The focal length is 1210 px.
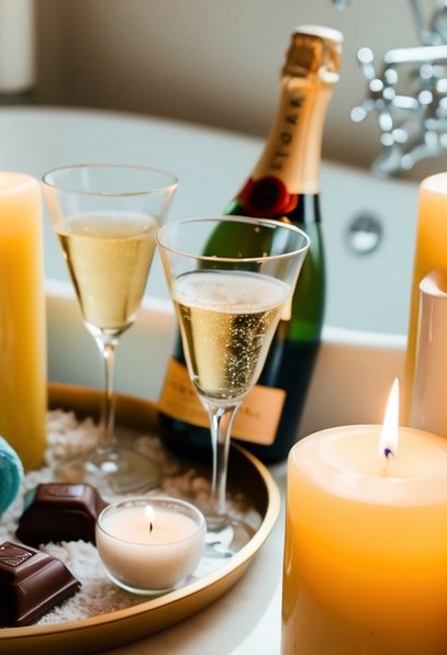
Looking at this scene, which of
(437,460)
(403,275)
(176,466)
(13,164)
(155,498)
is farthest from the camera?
(13,164)

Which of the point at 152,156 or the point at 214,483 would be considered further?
the point at 152,156

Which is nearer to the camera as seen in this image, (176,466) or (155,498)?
(155,498)

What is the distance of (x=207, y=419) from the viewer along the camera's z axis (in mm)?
882

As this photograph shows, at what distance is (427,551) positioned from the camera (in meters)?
0.60

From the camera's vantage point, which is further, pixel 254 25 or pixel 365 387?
pixel 254 25

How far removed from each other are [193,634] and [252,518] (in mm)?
136

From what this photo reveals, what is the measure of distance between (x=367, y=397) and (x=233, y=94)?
3.50ft

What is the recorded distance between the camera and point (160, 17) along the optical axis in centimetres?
200

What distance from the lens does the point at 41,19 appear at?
2.25 meters

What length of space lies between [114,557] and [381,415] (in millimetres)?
284

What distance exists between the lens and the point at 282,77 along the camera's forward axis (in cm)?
92

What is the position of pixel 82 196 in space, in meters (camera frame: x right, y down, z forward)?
(-0.10, -0.09, 0.82)

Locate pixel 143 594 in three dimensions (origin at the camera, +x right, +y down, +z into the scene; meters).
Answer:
(-0.05, 0.15, 0.71)

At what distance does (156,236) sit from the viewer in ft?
2.46

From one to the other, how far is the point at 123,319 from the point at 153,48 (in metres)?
1.27

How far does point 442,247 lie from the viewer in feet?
2.34

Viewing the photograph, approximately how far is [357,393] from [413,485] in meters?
0.31

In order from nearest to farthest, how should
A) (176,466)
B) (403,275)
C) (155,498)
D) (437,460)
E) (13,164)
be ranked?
(437,460), (155,498), (176,466), (403,275), (13,164)

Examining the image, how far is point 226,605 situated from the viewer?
2.39 feet

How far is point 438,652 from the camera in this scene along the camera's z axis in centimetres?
62

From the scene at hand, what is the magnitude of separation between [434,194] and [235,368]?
156 millimetres

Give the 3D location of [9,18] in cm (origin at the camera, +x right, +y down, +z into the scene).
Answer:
(-36, -51, 198)
